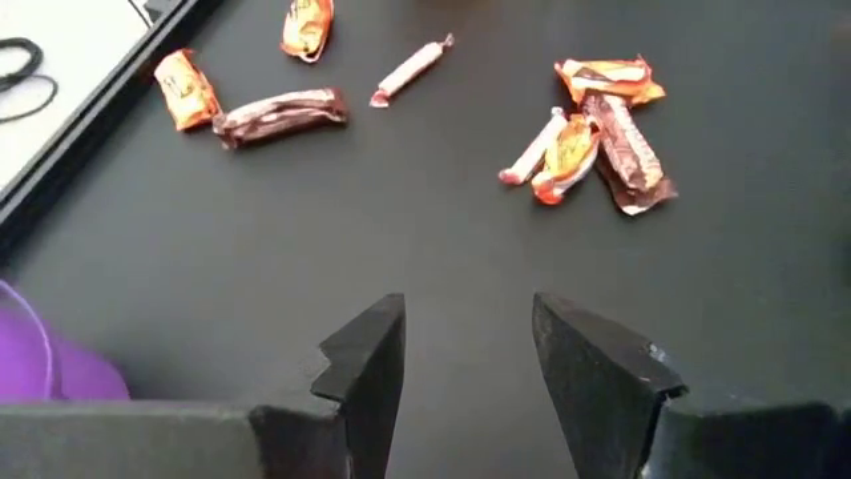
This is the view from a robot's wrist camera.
Operator: Is the orange packet at (193,107) wider than 0.02 m in width? Return a boolean.
Robot: True
Operator: in this photo, which way does the orange-red packet at (618,77) have to slide to end up at the orange packet at (193,107): right or left?
Robot: Left.
Operator: Direction check: does moving the orange-red packet at (618,77) to the purple bucket at (51,371) mean going left or right in the image?
Robot: Left.
Operator: Taking the orange-red packet at (618,77) as the starting point, is the purple bucket at (51,371) up or down in the frame?
Robot: Down.
Operator: Which way does the orange packet at (193,107) have to go in the picture to reach the purple bucket at (51,371)? Up or down?
Robot: Down.
Operator: In comparison to the purple bucket at (51,371), how is the orange-red packet at (618,77) placed relative to the camera: closer or farther?
Robot: Farther.
Operator: Depth from the camera, the orange packet at (193,107) as reference: is the purple bucket at (51,371) closer or farther?
Robot: Closer.
